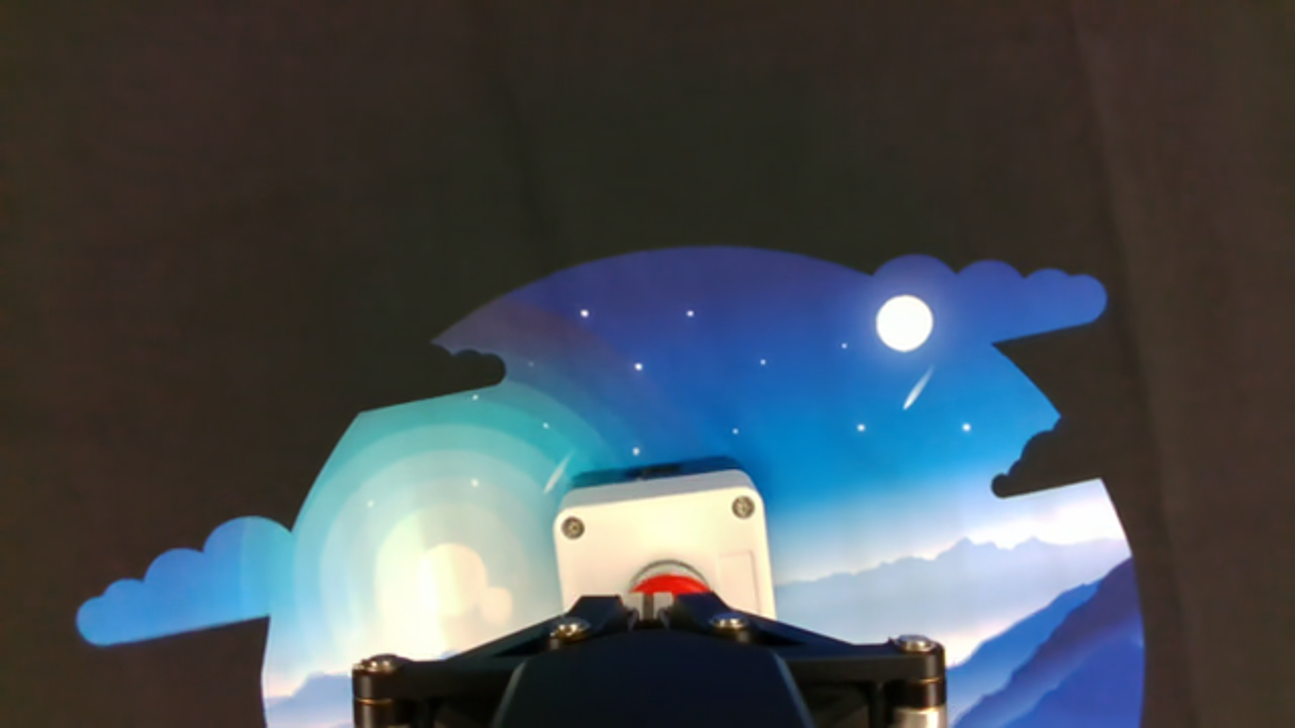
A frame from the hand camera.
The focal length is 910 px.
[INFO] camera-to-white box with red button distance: 30.3 cm
